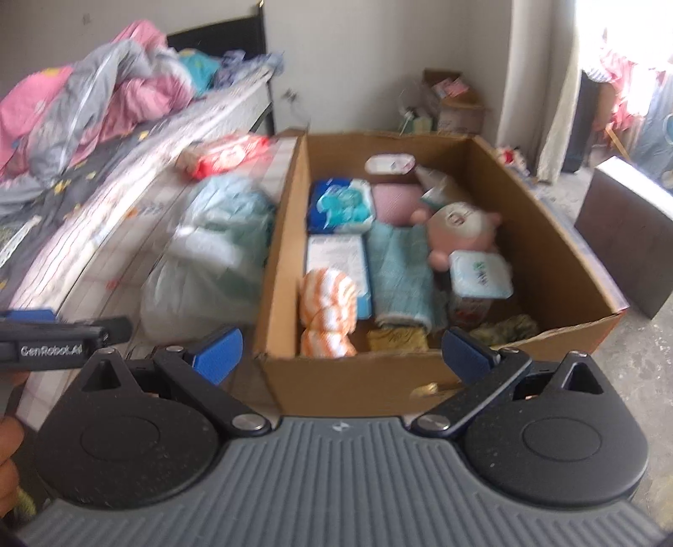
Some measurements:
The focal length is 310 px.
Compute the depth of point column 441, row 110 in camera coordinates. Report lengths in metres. 1.624 meters
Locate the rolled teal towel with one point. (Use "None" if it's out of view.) column 400, row 274
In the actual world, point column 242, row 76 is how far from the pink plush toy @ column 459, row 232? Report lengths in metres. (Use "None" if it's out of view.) 1.518 meters
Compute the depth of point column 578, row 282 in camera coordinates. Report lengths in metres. 0.238 meters
